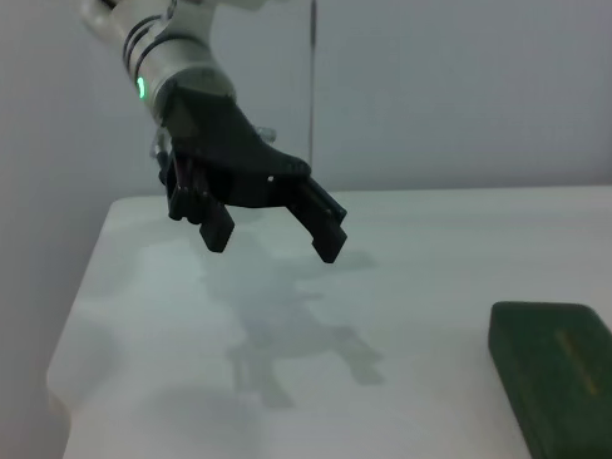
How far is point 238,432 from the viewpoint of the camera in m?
0.435

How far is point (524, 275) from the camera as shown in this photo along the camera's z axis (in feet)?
2.208

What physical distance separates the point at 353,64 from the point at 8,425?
62.7cm

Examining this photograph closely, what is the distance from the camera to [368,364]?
0.513 meters

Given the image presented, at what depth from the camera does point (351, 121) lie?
2.874ft

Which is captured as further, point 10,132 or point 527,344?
point 10,132

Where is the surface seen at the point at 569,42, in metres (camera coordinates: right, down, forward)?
(0.298, -0.212, 0.877)

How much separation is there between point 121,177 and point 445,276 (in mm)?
401

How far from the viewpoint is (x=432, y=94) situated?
2.878ft

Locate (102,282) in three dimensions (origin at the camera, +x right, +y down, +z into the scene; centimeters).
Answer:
(-16.7, 4.4, 61.6)

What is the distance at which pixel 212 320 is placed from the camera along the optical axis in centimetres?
56.1

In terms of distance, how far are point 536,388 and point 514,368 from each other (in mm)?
31

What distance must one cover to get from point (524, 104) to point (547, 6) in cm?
11.0

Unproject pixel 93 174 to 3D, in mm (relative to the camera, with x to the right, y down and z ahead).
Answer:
(-242, -62, 856)

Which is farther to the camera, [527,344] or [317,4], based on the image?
[317,4]

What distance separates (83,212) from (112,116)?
12.1 cm

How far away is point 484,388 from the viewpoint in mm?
493

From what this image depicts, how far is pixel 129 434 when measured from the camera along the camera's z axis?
42.7 cm

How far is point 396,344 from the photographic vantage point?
542 mm

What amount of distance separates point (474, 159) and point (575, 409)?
53.4cm
